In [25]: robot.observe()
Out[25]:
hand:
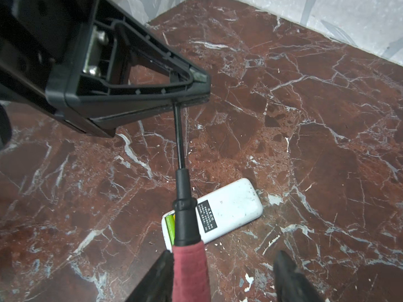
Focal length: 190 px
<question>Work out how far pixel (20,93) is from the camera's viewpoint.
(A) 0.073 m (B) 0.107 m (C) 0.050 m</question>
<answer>B</answer>
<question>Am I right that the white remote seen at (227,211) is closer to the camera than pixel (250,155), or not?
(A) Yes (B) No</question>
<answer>A</answer>
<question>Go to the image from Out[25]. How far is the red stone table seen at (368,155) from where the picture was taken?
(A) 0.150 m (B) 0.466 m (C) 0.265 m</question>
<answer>C</answer>
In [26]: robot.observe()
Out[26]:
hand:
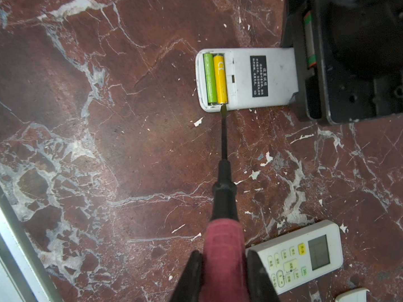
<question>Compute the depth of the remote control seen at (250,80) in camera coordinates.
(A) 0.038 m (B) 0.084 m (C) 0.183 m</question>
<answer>C</answer>
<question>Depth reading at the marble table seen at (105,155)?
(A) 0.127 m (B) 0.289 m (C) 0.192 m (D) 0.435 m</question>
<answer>C</answer>
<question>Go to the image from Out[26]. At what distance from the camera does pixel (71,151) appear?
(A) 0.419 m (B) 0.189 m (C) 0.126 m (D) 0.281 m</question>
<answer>B</answer>
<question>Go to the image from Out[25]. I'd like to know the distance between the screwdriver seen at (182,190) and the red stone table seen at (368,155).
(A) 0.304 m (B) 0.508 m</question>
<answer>A</answer>
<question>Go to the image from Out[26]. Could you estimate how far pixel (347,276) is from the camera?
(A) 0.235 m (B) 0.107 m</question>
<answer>A</answer>
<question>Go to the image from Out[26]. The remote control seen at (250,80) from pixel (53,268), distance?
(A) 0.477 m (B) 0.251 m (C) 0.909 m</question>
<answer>B</answer>
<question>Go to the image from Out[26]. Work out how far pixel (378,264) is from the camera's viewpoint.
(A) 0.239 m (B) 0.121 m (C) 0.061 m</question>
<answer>A</answer>
